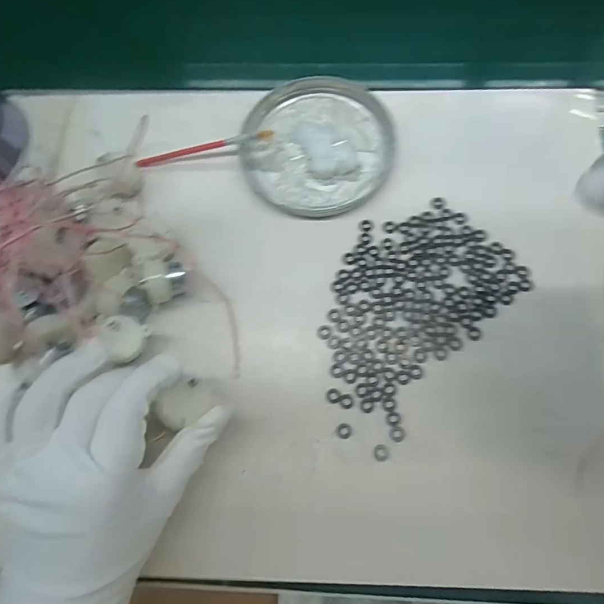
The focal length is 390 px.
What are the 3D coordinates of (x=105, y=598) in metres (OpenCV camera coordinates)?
(-0.102, 0.156, 0.222)

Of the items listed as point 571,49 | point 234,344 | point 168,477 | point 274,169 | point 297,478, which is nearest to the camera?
point 168,477

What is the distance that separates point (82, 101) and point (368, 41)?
0.77 metres

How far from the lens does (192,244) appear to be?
32.3 cm

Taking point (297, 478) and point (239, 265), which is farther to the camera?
point (239, 265)

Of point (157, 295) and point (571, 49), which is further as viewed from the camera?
point (571, 49)

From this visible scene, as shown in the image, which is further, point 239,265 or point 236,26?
point 236,26

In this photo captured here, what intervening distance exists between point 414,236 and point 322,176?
0.09 metres

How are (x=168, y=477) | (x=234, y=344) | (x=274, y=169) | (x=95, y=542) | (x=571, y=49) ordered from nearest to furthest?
(x=95, y=542) < (x=168, y=477) < (x=234, y=344) < (x=274, y=169) < (x=571, y=49)

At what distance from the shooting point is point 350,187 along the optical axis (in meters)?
0.33

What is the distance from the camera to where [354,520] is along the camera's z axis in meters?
0.26

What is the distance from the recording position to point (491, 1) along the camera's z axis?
2.614 feet

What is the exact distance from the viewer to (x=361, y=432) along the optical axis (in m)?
0.28

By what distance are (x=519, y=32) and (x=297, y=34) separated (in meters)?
0.48

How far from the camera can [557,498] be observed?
0.837 feet

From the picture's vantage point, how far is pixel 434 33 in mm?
869

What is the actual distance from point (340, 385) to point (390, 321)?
0.199 ft

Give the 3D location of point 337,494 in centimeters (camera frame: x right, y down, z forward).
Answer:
(2.4, 12.8, 26.6)

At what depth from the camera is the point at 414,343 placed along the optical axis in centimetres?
28.8

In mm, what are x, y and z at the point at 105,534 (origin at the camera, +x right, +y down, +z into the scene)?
(-99, 118, 213)

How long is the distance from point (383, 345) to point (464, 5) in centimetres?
91.3

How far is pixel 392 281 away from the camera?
0.992 feet

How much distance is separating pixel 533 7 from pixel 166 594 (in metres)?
1.11
